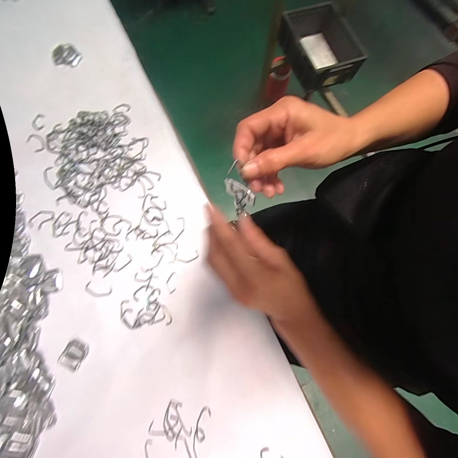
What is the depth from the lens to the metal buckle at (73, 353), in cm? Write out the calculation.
Edges: (82, 341), (65, 368)
Physical size across the view ≈ 4.4 cm
Size in the image = √((82 − 65)² + (368 − 341)²) = 32 px
Focal length ≈ 210 px
Distance = focal length × physical size / size in the image = 210 × 4.4 / 32 = 28.9 cm
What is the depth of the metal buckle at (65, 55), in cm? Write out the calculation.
Edges: (51, 56), (82, 56)
Physical size across the view ≈ 6.2 cm
Size in the image = 82 − 51 = 31 px
Distance = focal length × physical size / size in the image = 210 × 6.2 / 31 = 42.0 cm
